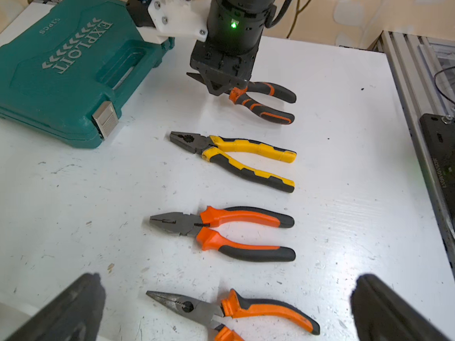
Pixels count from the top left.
Is the gripper pointing at the dark handle near (257, 87) tightly enough, meaning within 30 mm? (Y/N)
N
Distance from the end of the fingers to the yellow-and-black-handled steel pliers near (213, 145), please. Use millimeters. Digits only.
254
How far ahead along the tool axis is the dark handle near (257, 87) from the TCP in millimeters? Digits only.
326
